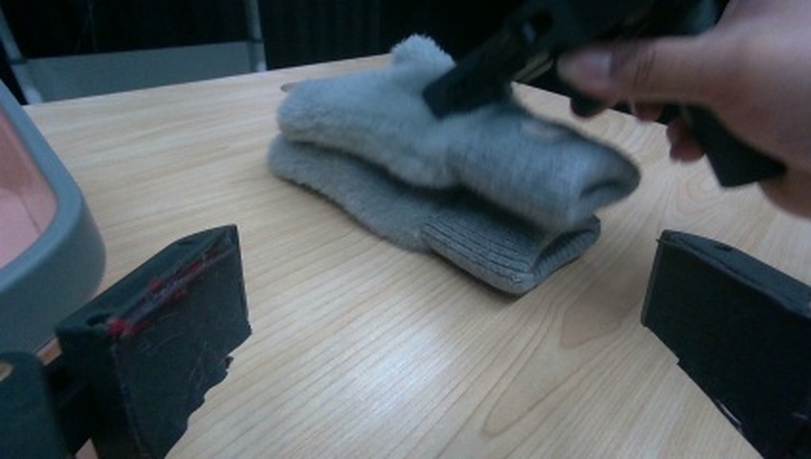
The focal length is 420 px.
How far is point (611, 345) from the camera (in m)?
0.184
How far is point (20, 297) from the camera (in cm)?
7.3
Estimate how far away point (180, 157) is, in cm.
31.0
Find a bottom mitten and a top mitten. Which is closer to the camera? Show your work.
Bottom mitten: pixel (402, 205), depth ≈ 23.6 cm
Top mitten: pixel (479, 144), depth ≈ 19.6 cm
Depths: 19.6 < 23.6
Closer: top mitten
